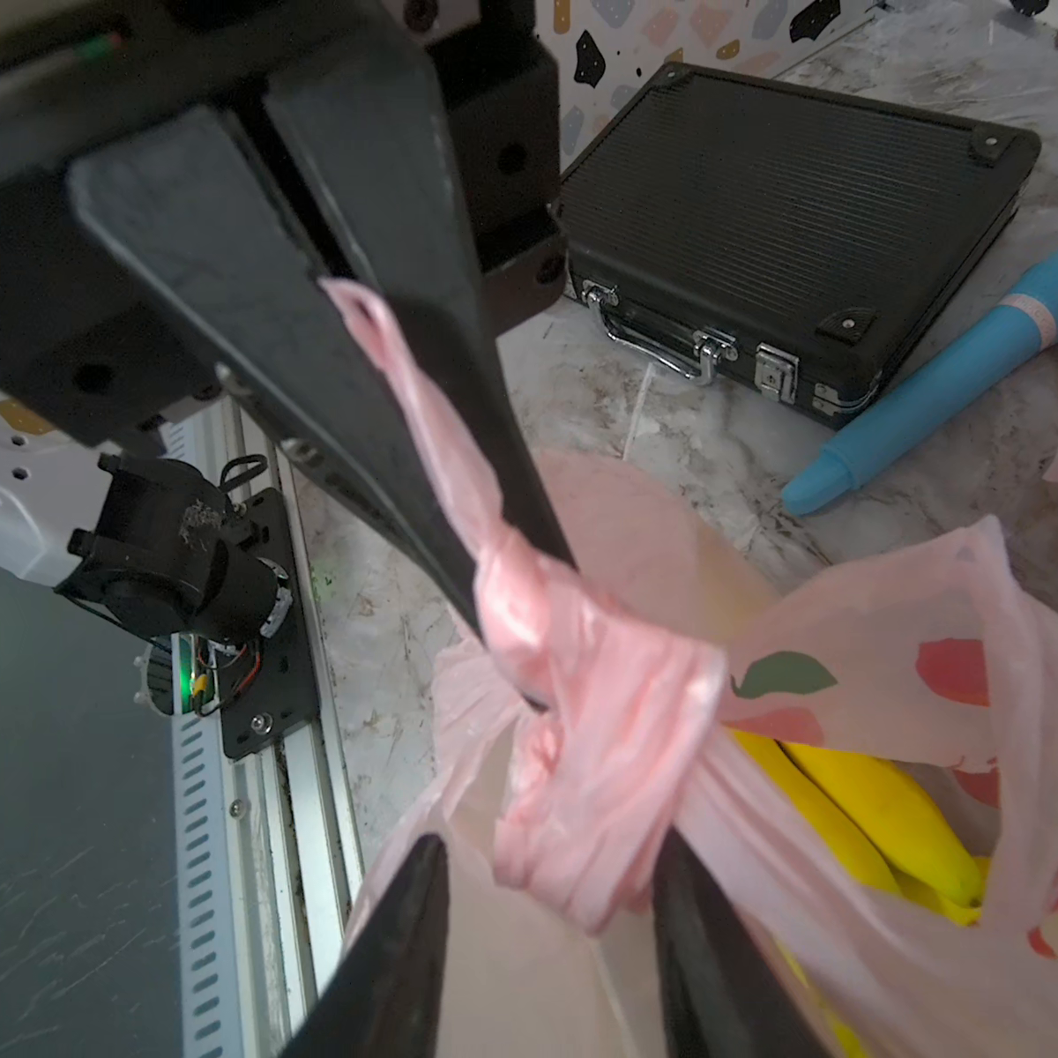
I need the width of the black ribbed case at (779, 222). Best guess: 29.4 centimeters.
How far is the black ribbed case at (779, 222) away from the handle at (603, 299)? Roughly 12.9 centimeters in a straight line.
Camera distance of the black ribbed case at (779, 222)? Estimated at 39.5 centimeters.
